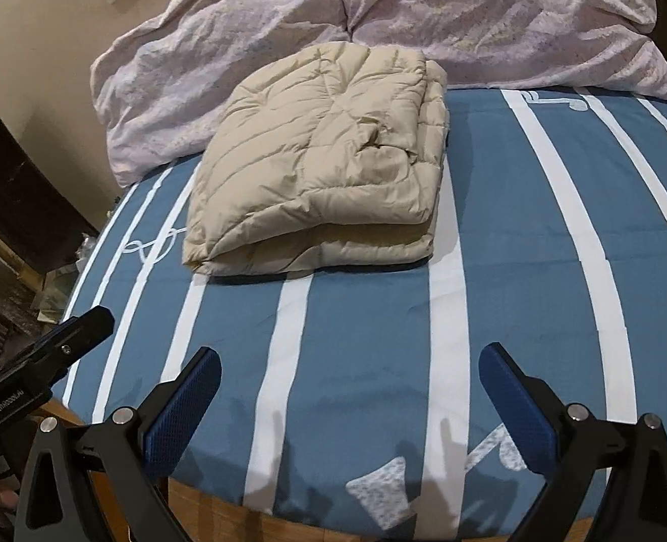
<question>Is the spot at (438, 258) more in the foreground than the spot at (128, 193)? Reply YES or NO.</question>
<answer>YES.</answer>
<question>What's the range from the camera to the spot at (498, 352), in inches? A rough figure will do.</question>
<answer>4 in.</answer>
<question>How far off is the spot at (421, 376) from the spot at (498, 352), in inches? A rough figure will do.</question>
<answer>4 in.</answer>
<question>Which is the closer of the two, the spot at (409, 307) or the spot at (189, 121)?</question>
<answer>The spot at (409, 307).</answer>
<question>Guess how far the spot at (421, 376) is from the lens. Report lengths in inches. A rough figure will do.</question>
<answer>8 in.</answer>
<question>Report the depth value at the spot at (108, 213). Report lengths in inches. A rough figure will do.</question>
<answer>36 in.</answer>
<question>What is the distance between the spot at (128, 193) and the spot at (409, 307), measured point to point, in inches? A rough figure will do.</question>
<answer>27 in.</answer>
